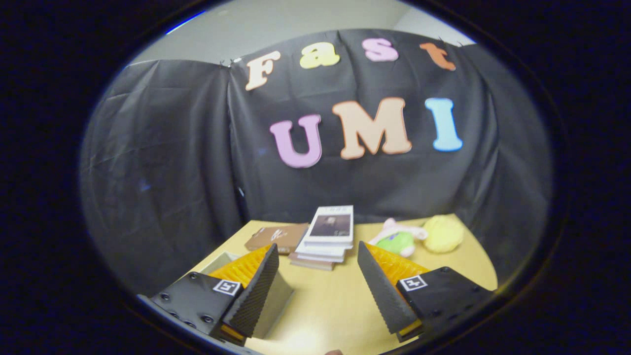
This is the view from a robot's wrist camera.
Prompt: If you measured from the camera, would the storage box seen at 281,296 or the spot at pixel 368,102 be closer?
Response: storage box seen at 281,296

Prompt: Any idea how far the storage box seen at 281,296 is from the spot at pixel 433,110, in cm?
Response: 101.4

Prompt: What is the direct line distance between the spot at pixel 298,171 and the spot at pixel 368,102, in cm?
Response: 56.9

